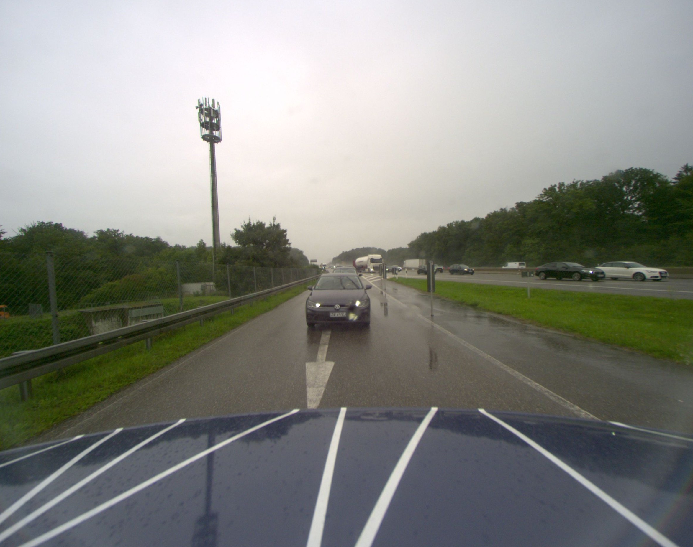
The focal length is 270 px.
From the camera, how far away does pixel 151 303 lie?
134 feet

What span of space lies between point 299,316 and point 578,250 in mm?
93068

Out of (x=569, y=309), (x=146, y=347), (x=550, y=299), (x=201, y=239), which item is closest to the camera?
(x=146, y=347)

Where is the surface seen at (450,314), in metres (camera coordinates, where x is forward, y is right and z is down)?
(9.27, 3.56, 1.43)

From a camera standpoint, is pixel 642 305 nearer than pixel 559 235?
Yes

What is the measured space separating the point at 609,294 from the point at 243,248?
1075 inches

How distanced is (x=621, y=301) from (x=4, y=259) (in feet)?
281

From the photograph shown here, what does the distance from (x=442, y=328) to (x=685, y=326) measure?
18.6 ft

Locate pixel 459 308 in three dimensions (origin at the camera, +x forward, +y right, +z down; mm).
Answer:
(11161, 4659, 1444)

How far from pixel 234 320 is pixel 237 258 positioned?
17.0m

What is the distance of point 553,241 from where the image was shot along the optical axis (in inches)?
3093

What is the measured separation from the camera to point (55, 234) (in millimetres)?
63084

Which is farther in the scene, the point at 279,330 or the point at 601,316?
the point at 601,316

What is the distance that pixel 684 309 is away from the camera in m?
7.56

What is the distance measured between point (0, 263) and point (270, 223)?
210 ft

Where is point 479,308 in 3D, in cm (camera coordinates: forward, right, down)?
(992, 485, 127)

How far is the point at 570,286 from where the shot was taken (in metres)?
14.9

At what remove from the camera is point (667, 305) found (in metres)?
8.06

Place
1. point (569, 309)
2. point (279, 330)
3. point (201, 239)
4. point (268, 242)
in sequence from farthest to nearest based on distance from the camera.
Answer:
point (201, 239) > point (268, 242) > point (569, 309) > point (279, 330)

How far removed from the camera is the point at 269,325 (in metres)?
8.28

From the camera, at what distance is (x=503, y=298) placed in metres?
12.8

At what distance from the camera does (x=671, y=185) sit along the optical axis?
75.2 metres

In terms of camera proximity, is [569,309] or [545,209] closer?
[569,309]
